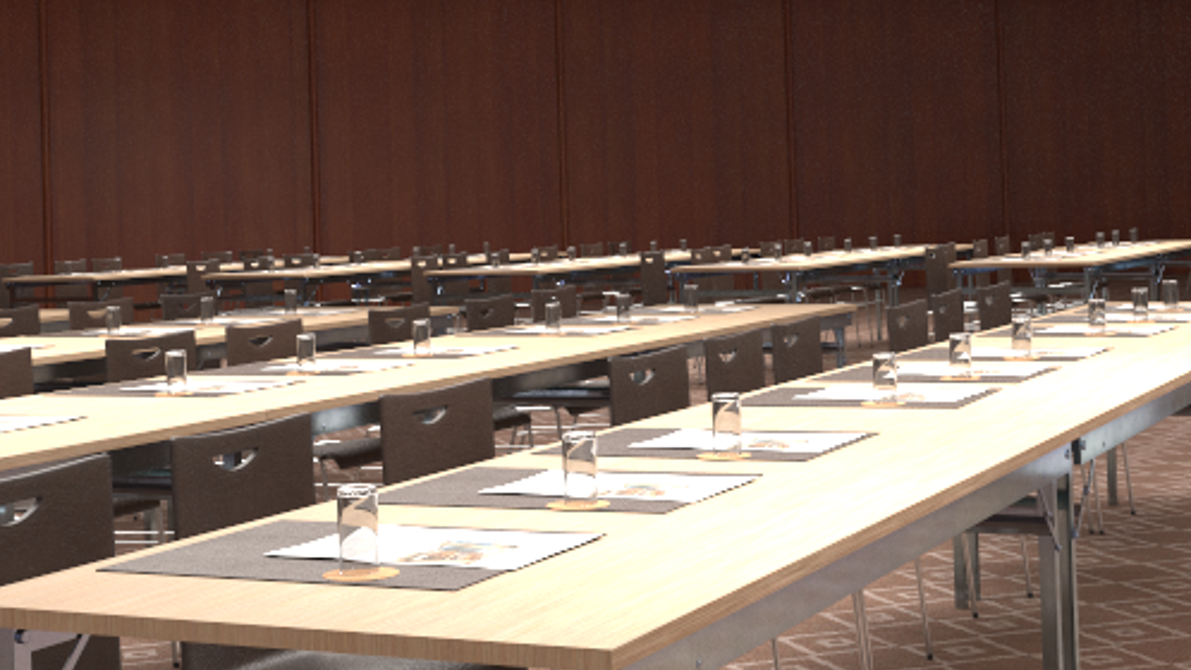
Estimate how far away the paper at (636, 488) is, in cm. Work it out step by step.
Edges: (480, 491), (757, 476)
Physical size ≈ 47.3 cm
Size in the image = √((757 - 480)² + (491 - 476)²) = 277 px
Focal length ≈ 2120 px
Distance = focal length · physical size / size in the image = 2120 · 47.3 / 277 = 362.0 cm
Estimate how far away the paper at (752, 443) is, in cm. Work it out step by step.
Edges: (630, 440), (856, 442)
Physical size ≈ 45.0 cm
Size in the image = √((856 - 630)² + (442 - 440)²) = 226 px
Distance = focal length · physical size / size in the image = 2120 · 45.0 / 226 = 422.1 cm
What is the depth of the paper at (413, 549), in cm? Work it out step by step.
Edges: (268, 556), (599, 535)
Physical size ≈ 47.4 cm
Size in the image = √((599 - 268)² + (556 - 535)²) = 332 px
Distance = focal length · physical size / size in the image = 2120 · 47.4 / 332 = 302.7 cm
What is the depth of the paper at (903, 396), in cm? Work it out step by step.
Edges: (788, 391), (985, 395)
Physical size ≈ 47.0 cm
Size in the image = √((985 - 788)² + (395 - 391)²) = 197 px
Distance = focal length · physical size / size in the image = 2120 · 47.0 / 197 = 505.8 cm
